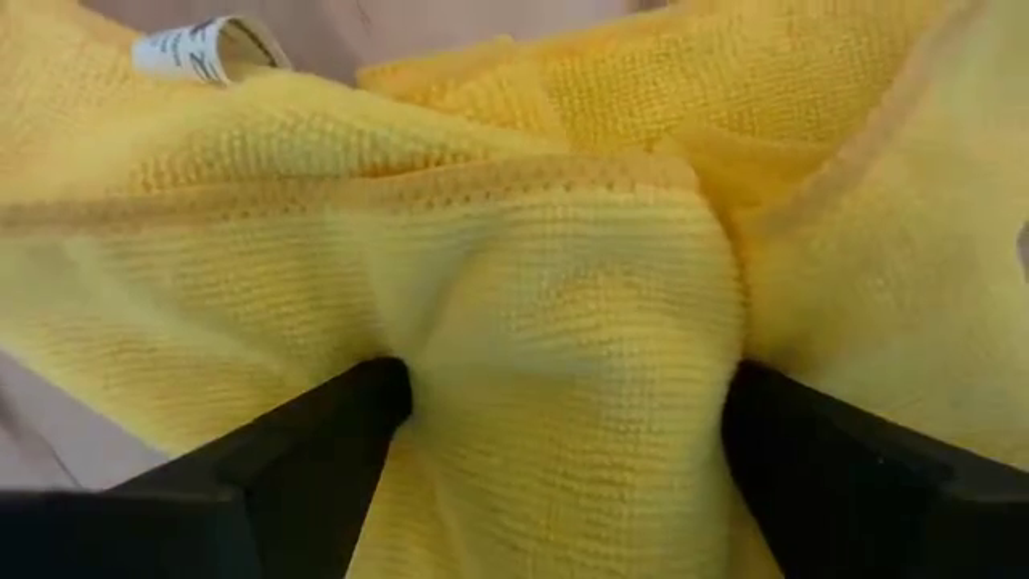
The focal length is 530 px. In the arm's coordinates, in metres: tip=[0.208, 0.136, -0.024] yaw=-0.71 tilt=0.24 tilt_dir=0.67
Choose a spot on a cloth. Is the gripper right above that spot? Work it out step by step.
Cloth: at (563, 370)
Where the gripper would land: (565, 379)
Error right in the image ≈ -0.004 m
Error up in the image ≈ 0.008 m
Image right, in the arm's axes = (cos(yaw), sin(yaw)) = (cos(-0.71), sin(-0.71)) = (0.758, -0.652)
Image up, in the arm's axes = (-sin(yaw), cos(yaw)) = (0.652, 0.758)
Move = error right × image right + error up × image up = -0.004 × (0.758, -0.652) + 0.008 × (0.652, 0.758) = (0.002, 0.009) m
New position = tip + move = (0.208, 0.136) + (0.002, 0.009) = (0.210, 0.145) m
Distance to move = √(0.002² + 0.009²) = 0.009 m
Lined up (within 0.02 m)? 0.009 < 0.02, so yes
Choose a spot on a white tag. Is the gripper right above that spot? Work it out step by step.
White tag: at (206, 45)
Where the gripper would land: (565, 379)
Error right in the image ≈ -0.063 m
Error up in the image ≈ 0.062 m
Image right, in the arm's axes = (cos(yaw), sin(yaw)) = (cos(-0.71), sin(-0.71)) = (0.758, -0.652)
Image up, in the arm's axes = (-sin(yaw), cos(yaw)) = (0.652, 0.758)
Move = error right × image right + error up × image up = -0.063 × (0.758, -0.652) + 0.062 × (0.652, 0.758) = (-0.007, 0.088) m
New position = tip + move = (0.208, 0.136) + (-0.007, 0.088) = (0.201, 0.224) m
Distance to move = √((-0.007)² + 0.088²) = 0.088 m
Lined up (within 0.02 m)? 0.088 ≥ 0.02, so no
